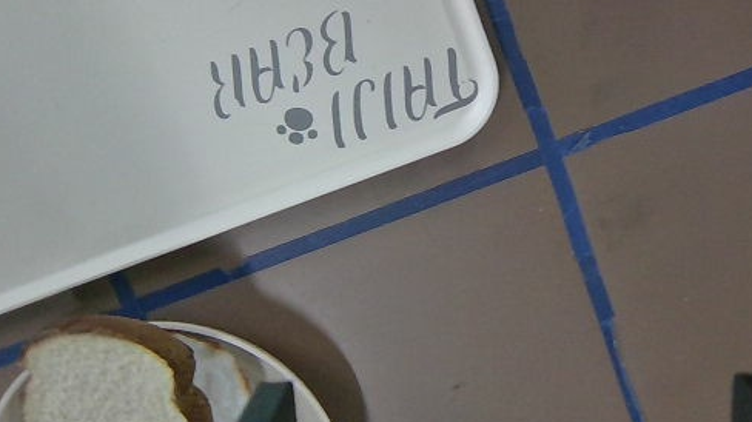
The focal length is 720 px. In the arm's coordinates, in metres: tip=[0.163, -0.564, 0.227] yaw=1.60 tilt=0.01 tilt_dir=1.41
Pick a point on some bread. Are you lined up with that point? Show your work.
Bread: pixel (119, 419)
Where the gripper would land: (474, 194)
Error right in the picture ≈ -0.181 m
Error up in the picture ≈ -0.101 m
Picture right, in the arm's axes = (cos(yaw), sin(yaw)) = (cos(1.60), sin(1.60)) = (-0.029, 1.000)
Picture up, in the arm's axes = (-sin(yaw), cos(yaw)) = (-1.000, -0.029)
Move = error right · picture right + error up · picture up = -0.181 · (-0.029, 1.000) + (-0.101) · (-1.000, -0.029) = (0.106, -0.178) m
Target = tip + move = (0.163, -0.564) + (0.106, -0.178) = (0.269, -0.742) m
Distance to move = √(0.106² + (-0.178)²) = 0.207 m
Lined up (within 0.02 m)? 0.207 ≥ 0.02, so no
